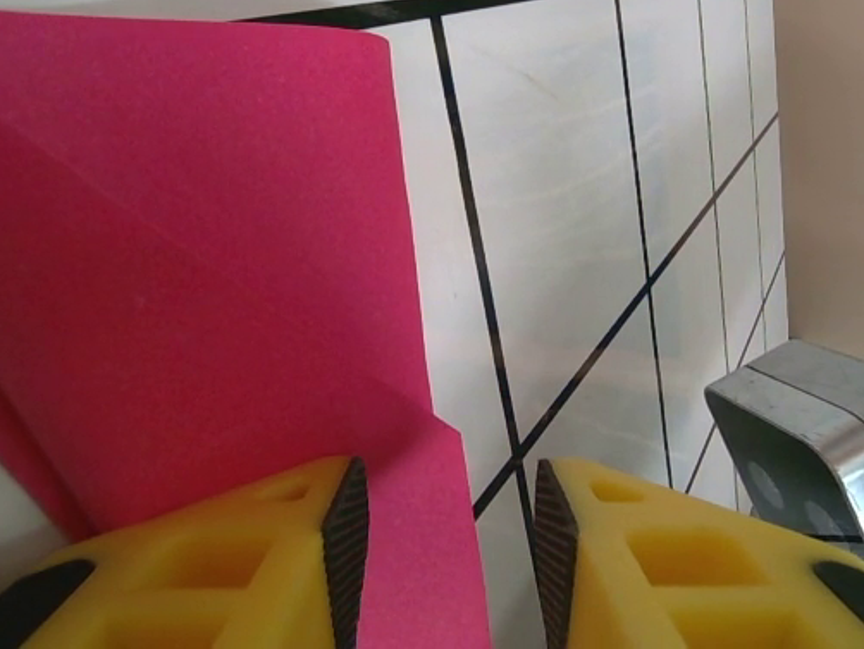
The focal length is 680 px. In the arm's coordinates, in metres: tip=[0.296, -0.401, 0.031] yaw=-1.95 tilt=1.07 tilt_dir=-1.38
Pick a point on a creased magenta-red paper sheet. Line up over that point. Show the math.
Creased magenta-red paper sheet: at (155, 278)
Going straight down, the gripper lands at: (376, 471)
Error right in the image ≈ -0.036 m
Error up in the image ≈ 0.030 m
Image right, in the arm's axes = (cos(yaw), sin(yaw)) = (cos(-1.95), sin(-1.95)) = (-0.370, -0.929)
Image up, in the arm's axes = (-sin(yaw), cos(yaw)) = (0.929, -0.370)
Move = error right × image right + error up × image up = -0.036 × (-0.370, -0.929) + 0.030 × (0.929, -0.370) = (0.041, 0.022) m
Target = tip + move = (0.296, -0.401) + (0.041, 0.022) = (0.337, -0.379) m
Distance to move = √(0.041² + 0.022²) = 0.047 m
Lined up to begin with (within 0.02 m)? 0.047 ≥ 0.02, so no
